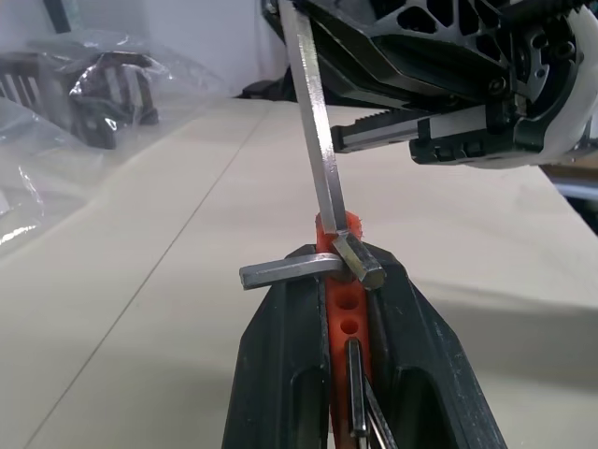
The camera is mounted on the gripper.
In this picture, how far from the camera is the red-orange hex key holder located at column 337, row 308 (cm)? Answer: 7.2 centimetres
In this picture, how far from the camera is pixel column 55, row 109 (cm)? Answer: 40.0 centimetres
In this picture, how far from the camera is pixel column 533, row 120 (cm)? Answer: 10.7 centimetres
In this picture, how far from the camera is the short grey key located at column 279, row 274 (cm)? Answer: 7.2 centimetres
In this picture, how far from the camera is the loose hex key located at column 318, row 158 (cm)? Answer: 7.5 centimetres
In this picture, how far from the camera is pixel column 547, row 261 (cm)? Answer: 30.7 centimetres
